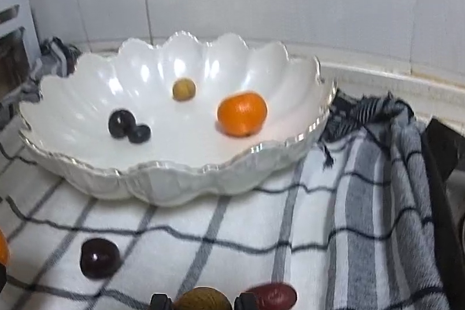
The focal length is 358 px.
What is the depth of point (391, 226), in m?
0.22
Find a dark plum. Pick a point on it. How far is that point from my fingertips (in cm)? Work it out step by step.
Where the fingertips would meet: at (205, 305), depth ≈ 12.9 cm
Dark plum: at (99, 258), depth ≈ 21.9 cm
Forward = object depth − fingertip depth = 21.9 − 12.9 = 9.0 cm
Right of the fingertips ≈ -6.6 cm
Down from the fingertips ≈ -0.4 cm
Distance = √(forward² + right² + down²) = √(9.0² + (-6.6)² + (-0.4)²) = 11.2 cm
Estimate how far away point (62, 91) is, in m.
0.34
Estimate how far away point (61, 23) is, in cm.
46.3
